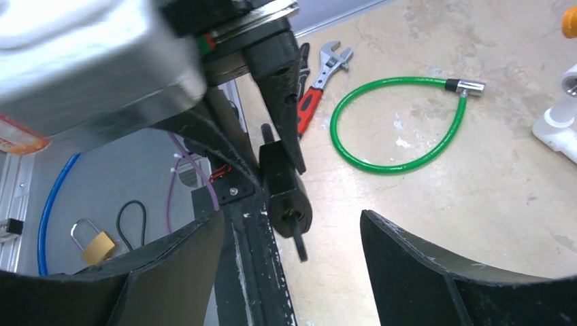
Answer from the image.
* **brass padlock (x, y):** 95,244
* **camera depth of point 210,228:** 12.1 cm.
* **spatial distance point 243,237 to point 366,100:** 32.4 cm.
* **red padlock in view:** No.
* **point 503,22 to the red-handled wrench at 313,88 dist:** 37.0 cm.
